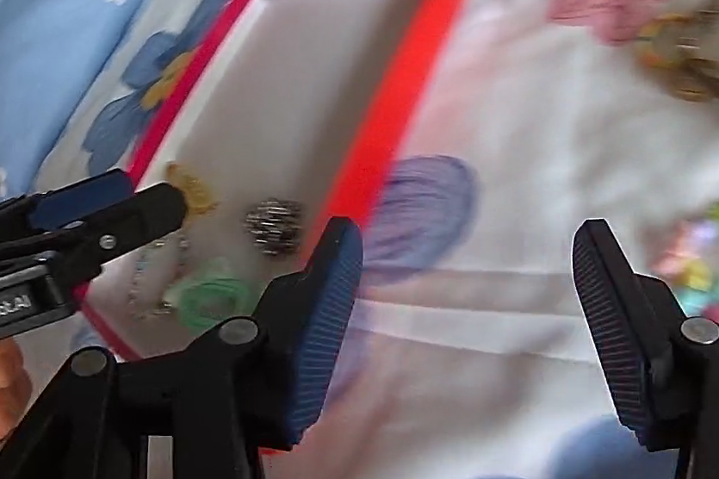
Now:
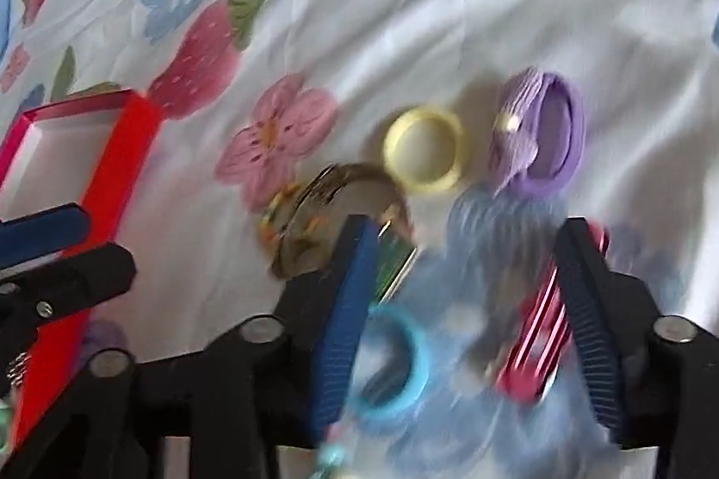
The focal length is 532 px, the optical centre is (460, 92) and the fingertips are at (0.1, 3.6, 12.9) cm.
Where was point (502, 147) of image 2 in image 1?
out of view
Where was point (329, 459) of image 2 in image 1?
out of view
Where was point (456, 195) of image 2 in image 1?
out of view
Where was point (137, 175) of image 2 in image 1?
[454, 21]
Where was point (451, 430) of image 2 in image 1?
out of view
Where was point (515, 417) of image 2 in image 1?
out of view
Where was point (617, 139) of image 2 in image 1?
out of view
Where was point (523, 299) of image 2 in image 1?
out of view
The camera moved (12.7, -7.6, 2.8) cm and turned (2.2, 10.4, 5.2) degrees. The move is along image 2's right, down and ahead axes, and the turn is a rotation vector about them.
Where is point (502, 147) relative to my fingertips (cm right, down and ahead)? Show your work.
In image 1: out of view, so can't triangulate
Estimated depth ≈ 18.3 cm
Right of the camera = (x − centre x) × depth ÷ focal length = (502 − 460) × 18.3 ÷ 532 = 1.4 cm
Down from the camera = (y − centre y) × depth ÷ focal length = (147 − 92) × 18.3 ÷ 532 = 1.9 cm
Offset = (right, down, depth) − fingertips = (1.4, 1.9, 18.3) − (0.1, 3.6, 12.9) = (1.3, -1.7, 5.4) cm
Would the fingertips close on that exact spot? no
